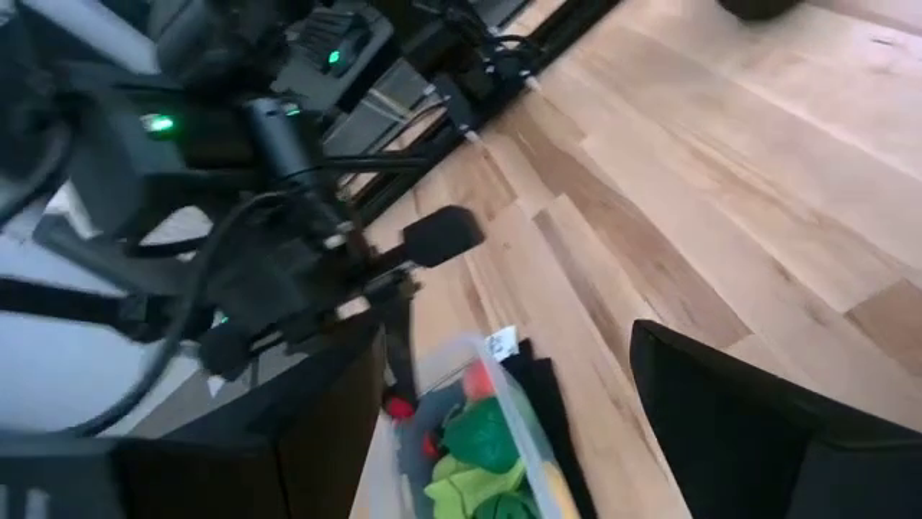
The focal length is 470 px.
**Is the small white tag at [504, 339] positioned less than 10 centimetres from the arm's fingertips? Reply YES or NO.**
NO

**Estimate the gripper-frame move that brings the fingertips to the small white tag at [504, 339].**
1.9 centimetres to the right, 16.0 centimetres down, 27.6 centimetres forward

